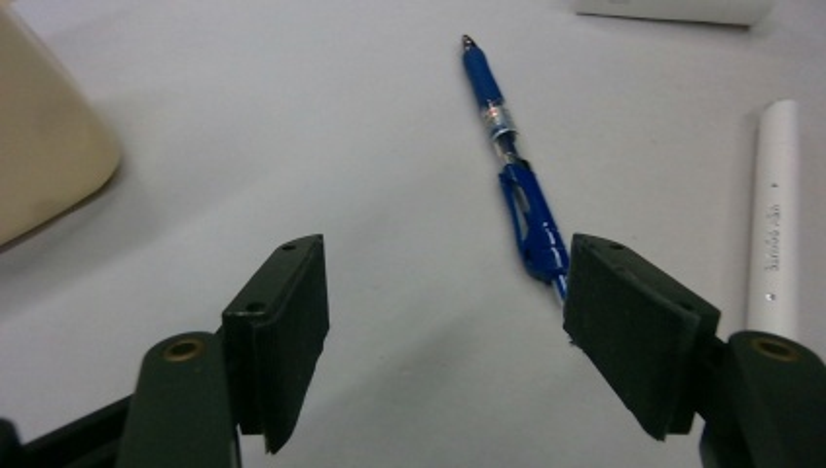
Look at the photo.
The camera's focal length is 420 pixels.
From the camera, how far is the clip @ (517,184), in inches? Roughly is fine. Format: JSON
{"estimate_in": 7}
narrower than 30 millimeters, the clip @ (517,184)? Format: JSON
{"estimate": true}
